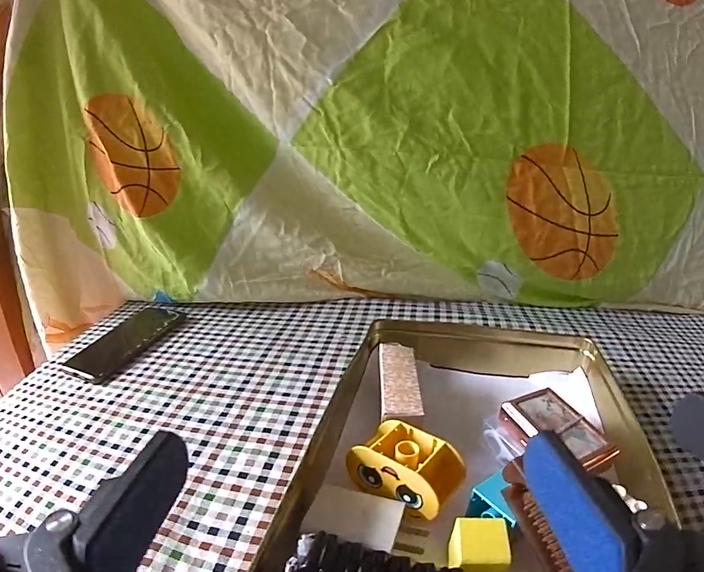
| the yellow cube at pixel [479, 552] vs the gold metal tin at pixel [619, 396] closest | the yellow cube |
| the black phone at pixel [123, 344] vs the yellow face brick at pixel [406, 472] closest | the yellow face brick |
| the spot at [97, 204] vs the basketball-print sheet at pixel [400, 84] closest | the basketball-print sheet at pixel [400, 84] |
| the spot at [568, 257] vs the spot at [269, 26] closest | the spot at [269, 26] |
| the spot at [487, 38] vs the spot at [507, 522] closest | the spot at [507, 522] |
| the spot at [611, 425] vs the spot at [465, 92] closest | the spot at [611, 425] |
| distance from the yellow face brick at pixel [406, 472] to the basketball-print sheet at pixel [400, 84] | 37 centimeters |
